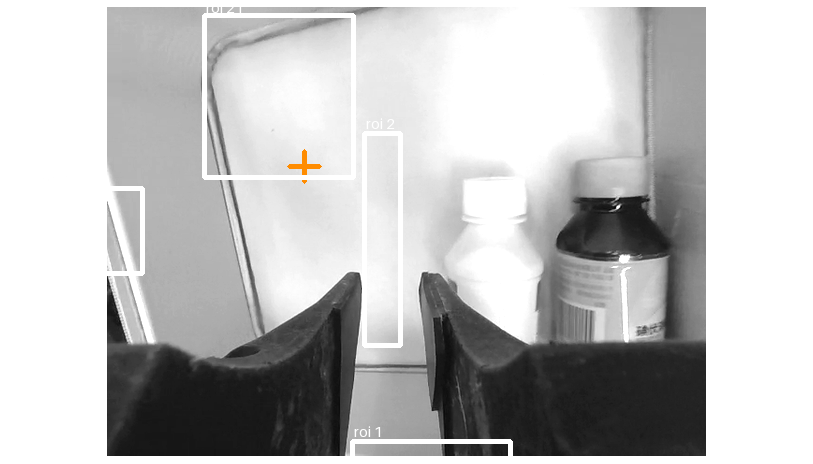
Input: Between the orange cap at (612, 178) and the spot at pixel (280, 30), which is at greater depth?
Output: spot at pixel (280, 30)
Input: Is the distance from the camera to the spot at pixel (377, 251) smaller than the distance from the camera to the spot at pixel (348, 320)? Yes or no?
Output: no
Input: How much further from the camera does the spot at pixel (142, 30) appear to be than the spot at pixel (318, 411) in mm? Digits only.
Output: 105
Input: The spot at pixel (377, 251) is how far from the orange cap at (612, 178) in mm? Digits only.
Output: 131
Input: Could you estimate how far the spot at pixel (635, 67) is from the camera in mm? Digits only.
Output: 172
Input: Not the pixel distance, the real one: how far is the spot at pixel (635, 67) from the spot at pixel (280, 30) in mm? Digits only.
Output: 187
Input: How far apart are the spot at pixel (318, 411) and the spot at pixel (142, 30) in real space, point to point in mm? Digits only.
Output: 210
